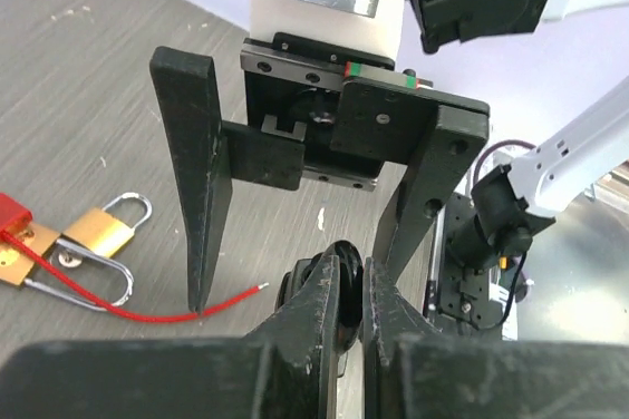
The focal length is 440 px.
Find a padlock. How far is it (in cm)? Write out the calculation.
Position in the image: (99, 232)
Edge pixels: (98, 208), (127, 241)
Apparent size = sqrt((127 - 98)^2 + (241 - 208)^2) = 44 px
Actual size: about 4.4 cm
Distance = focal length * actual size / apparent size = 440 * 4.4 / 44 = 44.0 cm
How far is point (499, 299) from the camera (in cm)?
57.2
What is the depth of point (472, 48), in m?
0.695
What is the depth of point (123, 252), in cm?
42.4
